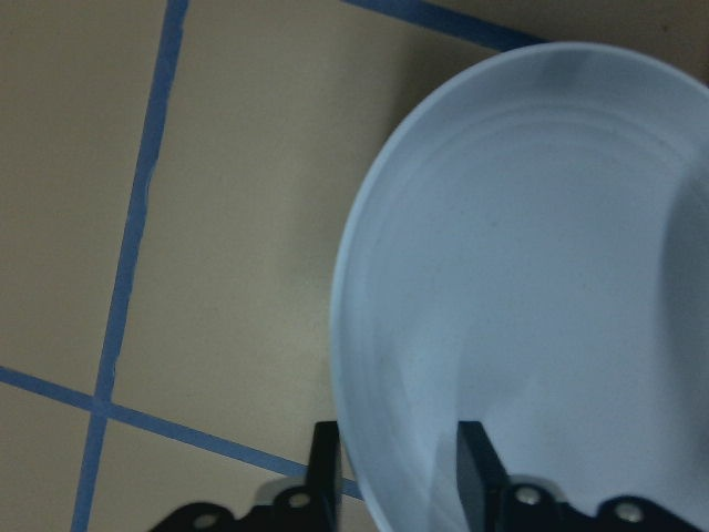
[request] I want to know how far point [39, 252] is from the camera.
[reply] 262 mm
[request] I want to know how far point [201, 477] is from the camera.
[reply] 283 mm
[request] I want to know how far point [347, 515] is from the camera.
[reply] 280 mm
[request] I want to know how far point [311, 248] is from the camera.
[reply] 249 mm
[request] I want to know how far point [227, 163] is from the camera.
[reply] 243 mm
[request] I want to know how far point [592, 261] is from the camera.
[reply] 225 mm
